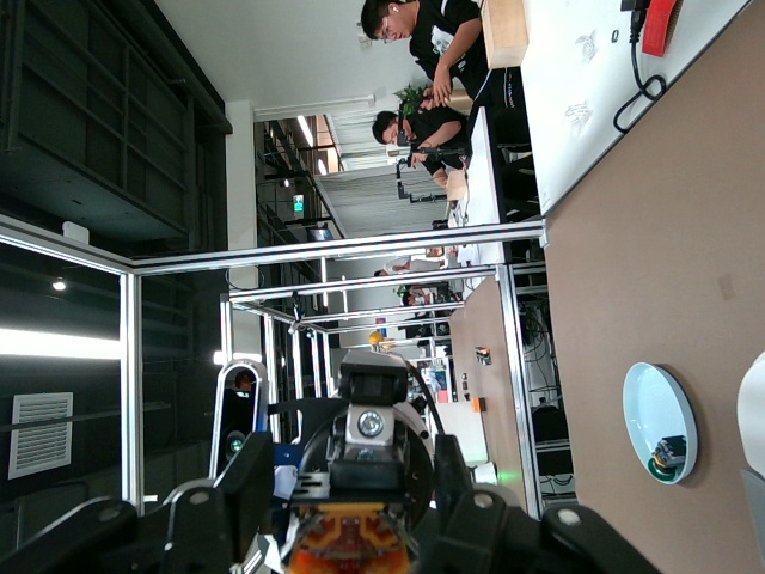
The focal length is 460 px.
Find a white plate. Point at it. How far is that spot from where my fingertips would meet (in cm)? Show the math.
Where the fingertips would meet: at (355, 457), depth ≈ 16.4 cm
White plate: at (654, 401), depth ≈ 74.3 cm
Ahead = object depth - fingertip depth = 74.3 - 16.4 = 57.9 cm
Right of the fingertips ≈ 44.6 cm
Down from the fingertips ≈ 12.2 cm
Straight-line distance = sqrt(ahead^2 + right^2 + down^2) = sqrt(57.9^2 + 44.6^2 + 12.2^2) = 74.1 cm
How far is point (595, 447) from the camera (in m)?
1.039
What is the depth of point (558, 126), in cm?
107.6
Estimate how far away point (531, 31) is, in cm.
121.2
